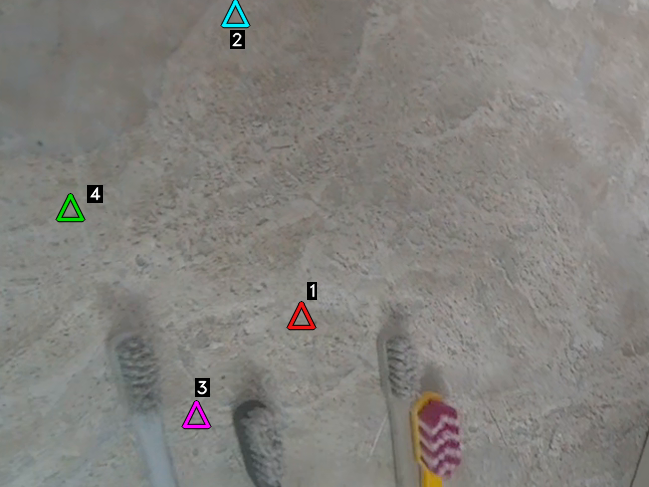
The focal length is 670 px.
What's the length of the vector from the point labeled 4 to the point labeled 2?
About 2.6 inches

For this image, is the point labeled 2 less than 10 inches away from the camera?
Yes

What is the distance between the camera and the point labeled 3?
About 7.9 inches

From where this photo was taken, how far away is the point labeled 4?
About 7.1 inches

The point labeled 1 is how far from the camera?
About 8.3 inches

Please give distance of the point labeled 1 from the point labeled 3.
About 1.5 inches

